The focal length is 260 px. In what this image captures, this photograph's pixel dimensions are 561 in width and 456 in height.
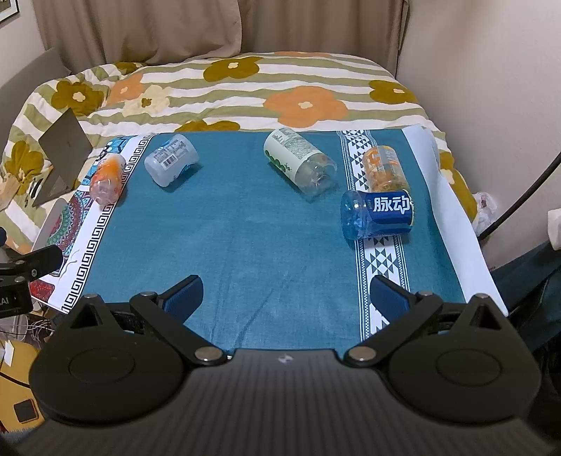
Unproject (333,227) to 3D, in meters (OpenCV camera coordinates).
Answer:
(0.068, 0.013, 0.361)

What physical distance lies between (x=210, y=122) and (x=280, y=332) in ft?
2.483

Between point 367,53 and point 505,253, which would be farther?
point 367,53

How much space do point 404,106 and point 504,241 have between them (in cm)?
59.7

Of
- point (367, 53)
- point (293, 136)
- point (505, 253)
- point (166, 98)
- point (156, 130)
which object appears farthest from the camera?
point (367, 53)

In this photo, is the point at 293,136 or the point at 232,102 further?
the point at 232,102

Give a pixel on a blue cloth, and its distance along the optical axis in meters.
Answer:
(224, 239), 0.351 meters

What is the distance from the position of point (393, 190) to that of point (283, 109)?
2.104 ft

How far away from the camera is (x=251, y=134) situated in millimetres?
484

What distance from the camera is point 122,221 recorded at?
14.42 inches

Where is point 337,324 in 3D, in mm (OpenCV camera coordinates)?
(62, 124, 282)

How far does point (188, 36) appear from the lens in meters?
1.141

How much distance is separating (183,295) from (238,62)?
4.039 ft

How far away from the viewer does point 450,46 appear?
729 mm

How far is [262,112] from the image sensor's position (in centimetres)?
84.6

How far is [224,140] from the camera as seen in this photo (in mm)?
474

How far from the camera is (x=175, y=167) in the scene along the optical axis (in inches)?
15.08

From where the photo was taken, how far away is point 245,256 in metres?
0.335
